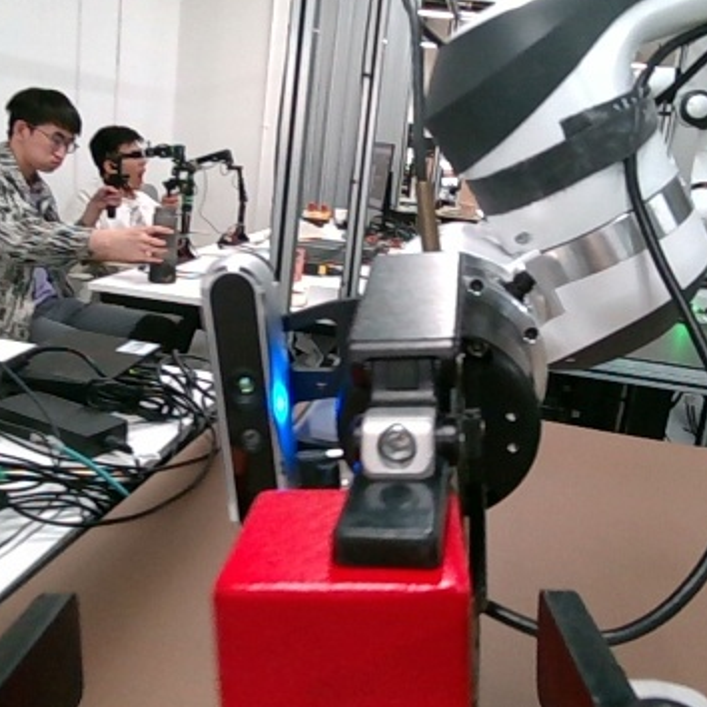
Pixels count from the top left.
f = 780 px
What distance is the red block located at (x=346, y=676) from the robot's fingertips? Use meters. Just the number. 0.016
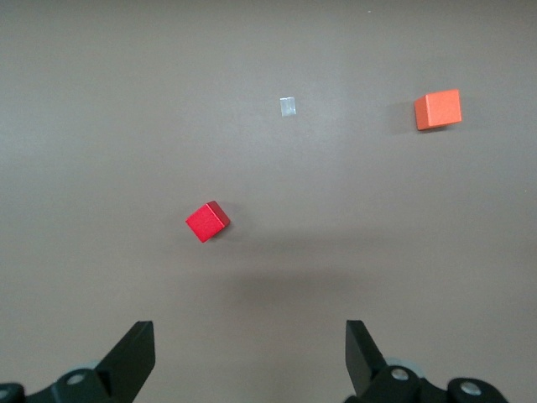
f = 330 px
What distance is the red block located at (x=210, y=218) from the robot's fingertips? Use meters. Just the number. 0.376
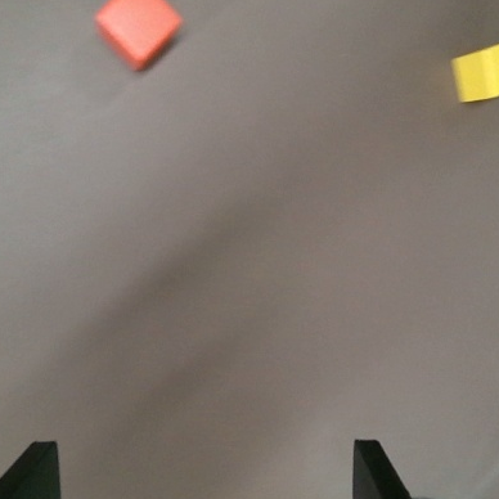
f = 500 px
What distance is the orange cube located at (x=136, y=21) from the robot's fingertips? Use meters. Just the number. 0.373
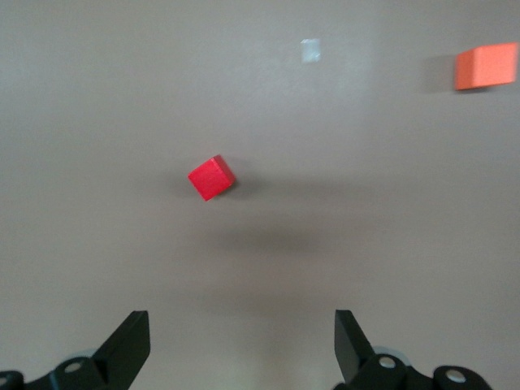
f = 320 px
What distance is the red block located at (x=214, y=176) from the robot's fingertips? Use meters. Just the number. 0.316
